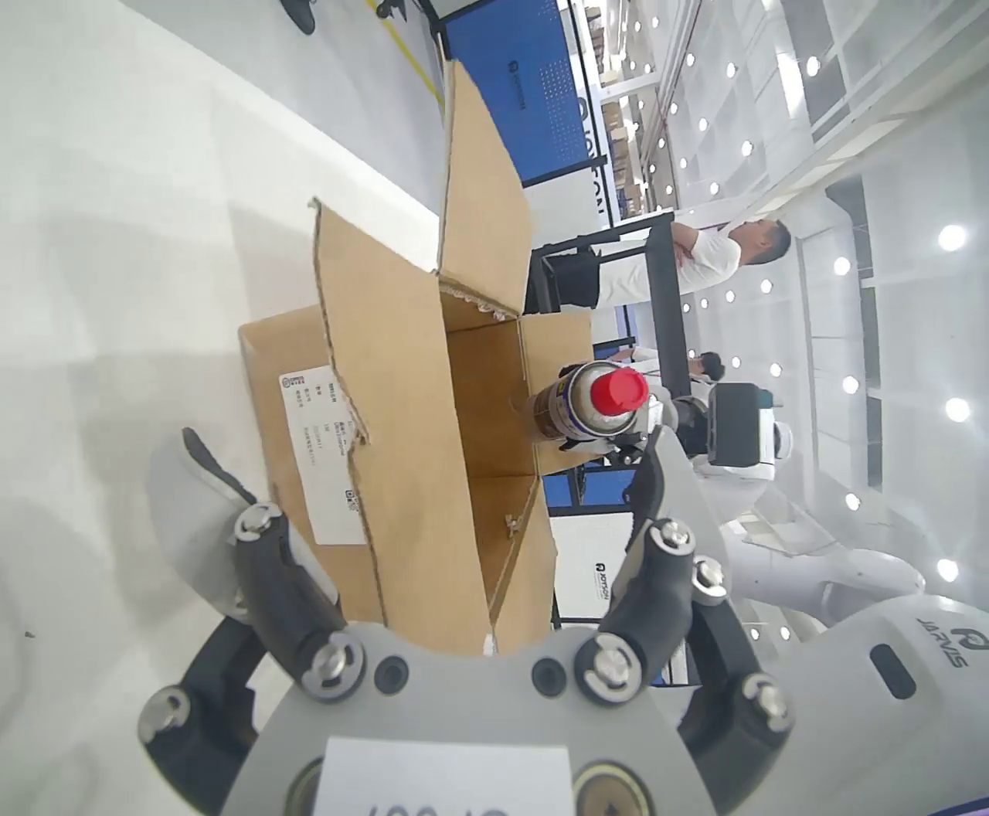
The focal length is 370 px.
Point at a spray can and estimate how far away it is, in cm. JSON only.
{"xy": [596, 400], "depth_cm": 28.6}
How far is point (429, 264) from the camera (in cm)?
61.3
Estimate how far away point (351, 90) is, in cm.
156.2
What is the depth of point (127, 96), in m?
0.199
